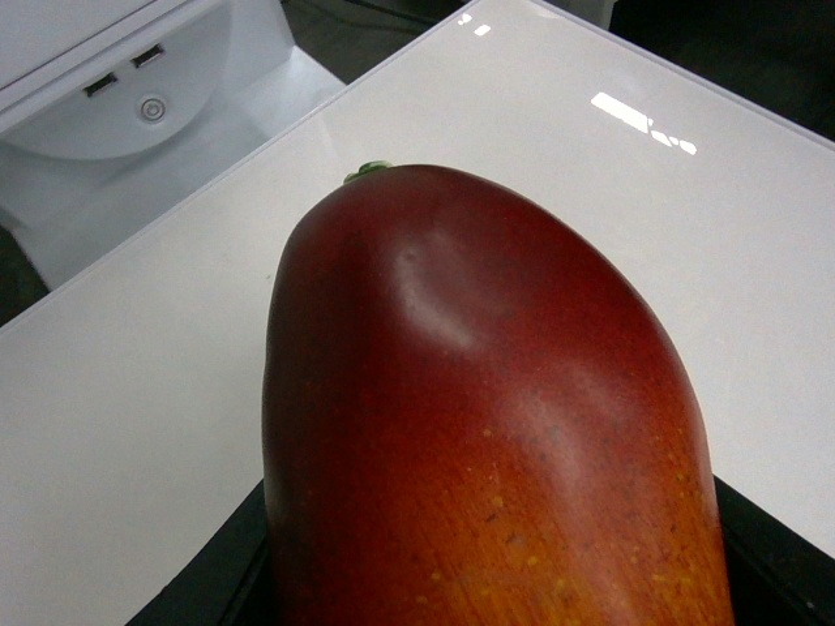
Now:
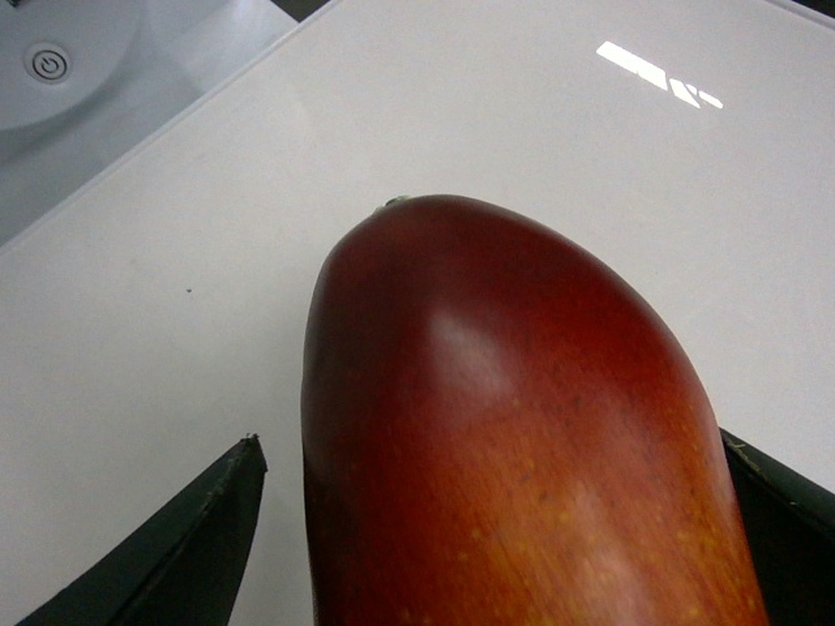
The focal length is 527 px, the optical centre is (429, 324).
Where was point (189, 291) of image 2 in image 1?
[268, 278]
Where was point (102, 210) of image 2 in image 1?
[197, 217]
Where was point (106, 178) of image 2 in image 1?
[200, 194]
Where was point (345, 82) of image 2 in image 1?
[380, 129]
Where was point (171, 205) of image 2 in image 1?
[250, 215]
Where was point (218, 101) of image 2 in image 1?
[284, 140]
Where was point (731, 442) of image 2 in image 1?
on the gripper
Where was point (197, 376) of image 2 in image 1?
hidden
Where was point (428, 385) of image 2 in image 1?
moved
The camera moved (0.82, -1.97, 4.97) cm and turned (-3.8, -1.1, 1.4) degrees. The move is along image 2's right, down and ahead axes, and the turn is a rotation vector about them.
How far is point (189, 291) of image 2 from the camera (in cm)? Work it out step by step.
Match in image 1: (268, 278)
Lens distortion: small
With the camera's turn undone = (268, 278) rotated by (3.8, 1.1, -1.4) degrees = (276, 247)
Disparity in x = 276 - 189 = 87 px
Pixels from centre = 276 - 429 = -153 px
Depth = (focal length * move right - pixels from centre * move ahead) / disparity = (527 * 0.82 - (-153) * 4.97) / 87 = (432.14 - (-760.41)) / 87 = 1192.55 / 87 = 13.7 cm
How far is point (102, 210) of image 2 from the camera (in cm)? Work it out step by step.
Match in image 1: (197, 217)
Lens distortion: small
With the camera's turn undone = (197, 217) rotated by (3.8, 1.1, -1.4) degrees = (203, 187)
Disparity in x = 203 - 102 = 101 px
Pixels from centre = 203 - 429 = -226 px
Depth = (focal length * move right - pixels from centre * move ahead) / disparity = (527 * 0.82 - (-226) * 4.97) / 101 = (432.14 - (-1123.22)) / 101 = 1555.36 / 101 = 15.4 cm
